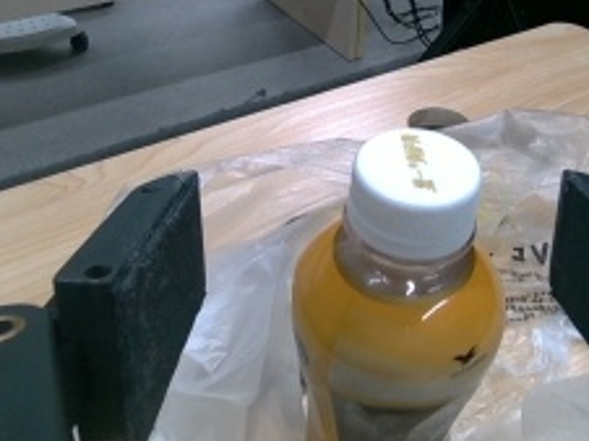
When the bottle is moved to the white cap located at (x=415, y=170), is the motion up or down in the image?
Up.
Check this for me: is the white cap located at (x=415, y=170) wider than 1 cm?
Yep.
